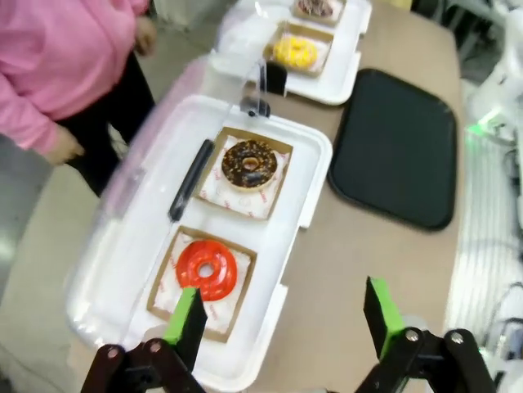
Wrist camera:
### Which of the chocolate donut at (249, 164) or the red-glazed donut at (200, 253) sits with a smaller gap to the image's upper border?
the chocolate donut

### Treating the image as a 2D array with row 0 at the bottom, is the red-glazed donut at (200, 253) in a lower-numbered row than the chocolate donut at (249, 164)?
yes

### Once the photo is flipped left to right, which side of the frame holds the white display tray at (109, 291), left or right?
right

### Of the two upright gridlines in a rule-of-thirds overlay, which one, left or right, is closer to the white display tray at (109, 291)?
left

